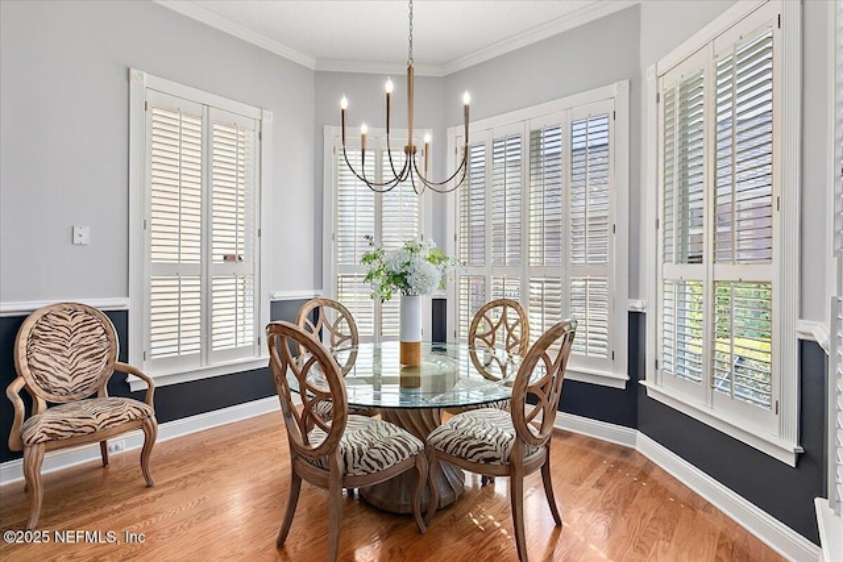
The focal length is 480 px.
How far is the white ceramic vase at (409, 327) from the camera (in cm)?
255.7
